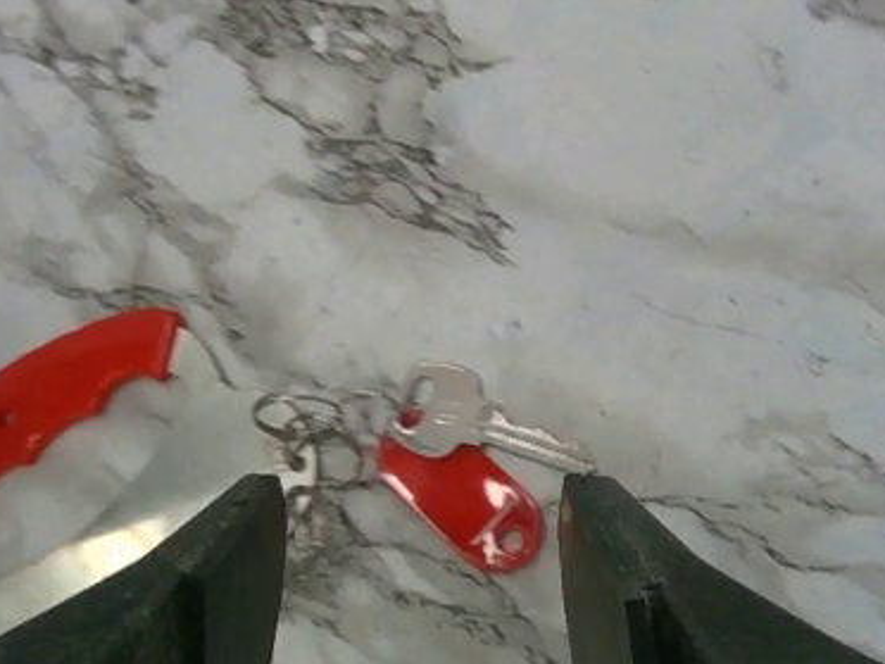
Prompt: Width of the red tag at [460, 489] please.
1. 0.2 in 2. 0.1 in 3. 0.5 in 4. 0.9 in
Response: 4

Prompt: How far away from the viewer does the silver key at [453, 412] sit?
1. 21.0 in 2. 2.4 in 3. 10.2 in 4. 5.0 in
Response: 3

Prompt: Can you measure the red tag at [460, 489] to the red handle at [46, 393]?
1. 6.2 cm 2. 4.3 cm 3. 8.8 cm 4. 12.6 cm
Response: 4

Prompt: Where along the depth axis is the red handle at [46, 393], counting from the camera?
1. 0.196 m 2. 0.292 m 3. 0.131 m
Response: 2

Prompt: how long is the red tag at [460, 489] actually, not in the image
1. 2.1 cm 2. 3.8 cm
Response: 2

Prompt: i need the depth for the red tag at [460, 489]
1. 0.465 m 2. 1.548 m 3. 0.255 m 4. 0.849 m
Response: 3

